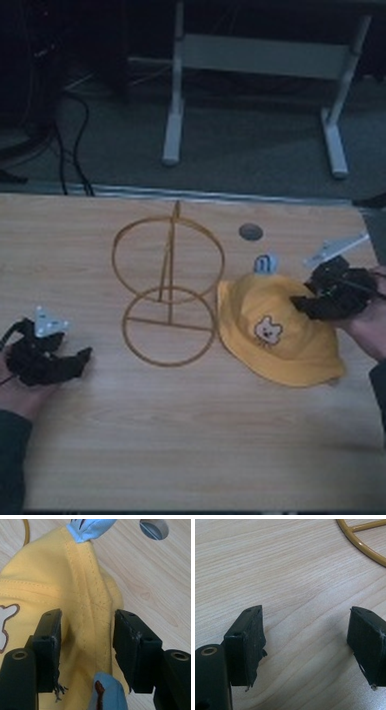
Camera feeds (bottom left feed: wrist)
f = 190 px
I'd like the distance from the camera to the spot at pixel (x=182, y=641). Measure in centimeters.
about 26.7 cm
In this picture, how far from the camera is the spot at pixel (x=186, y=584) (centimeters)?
about 29.8 cm
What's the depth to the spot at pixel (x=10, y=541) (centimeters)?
about 24.0 cm
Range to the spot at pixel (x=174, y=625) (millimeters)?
about 271 mm
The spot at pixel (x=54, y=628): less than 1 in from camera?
no
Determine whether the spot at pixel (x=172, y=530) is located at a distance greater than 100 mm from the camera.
yes
